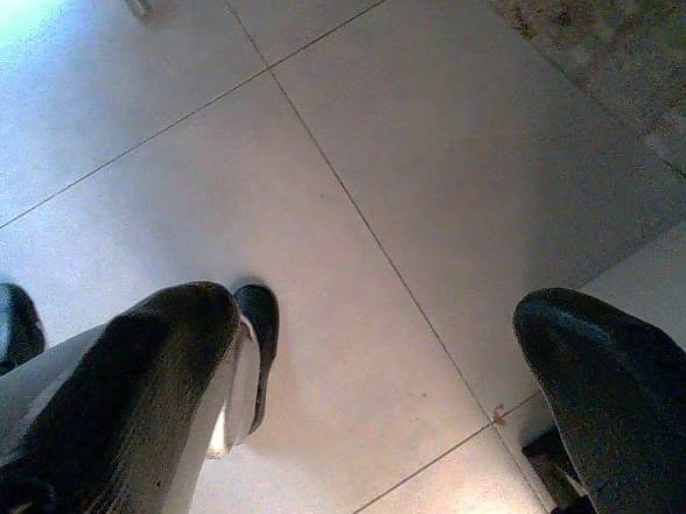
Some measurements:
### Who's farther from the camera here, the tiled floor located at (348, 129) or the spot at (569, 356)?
The tiled floor located at (348, 129).

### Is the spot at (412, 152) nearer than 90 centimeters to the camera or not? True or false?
True.

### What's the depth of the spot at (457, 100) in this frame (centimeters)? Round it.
~65 centimeters.

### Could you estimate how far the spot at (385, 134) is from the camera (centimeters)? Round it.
~65 centimeters.

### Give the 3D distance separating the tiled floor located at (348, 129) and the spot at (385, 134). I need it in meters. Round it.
~0.05 meters.

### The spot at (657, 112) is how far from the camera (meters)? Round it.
~0.66 meters.

